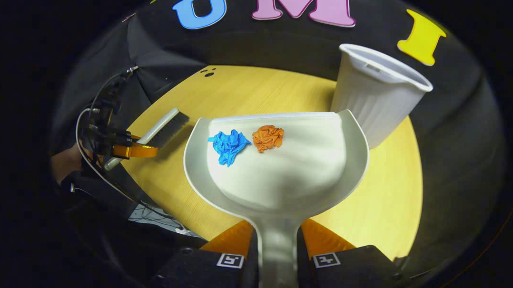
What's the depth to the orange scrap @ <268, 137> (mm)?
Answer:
183
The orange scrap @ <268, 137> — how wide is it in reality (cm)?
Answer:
4.0
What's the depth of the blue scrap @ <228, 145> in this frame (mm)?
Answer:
183
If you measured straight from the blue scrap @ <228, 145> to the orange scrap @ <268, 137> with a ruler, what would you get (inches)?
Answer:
2.0
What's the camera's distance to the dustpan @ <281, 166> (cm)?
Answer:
17.1
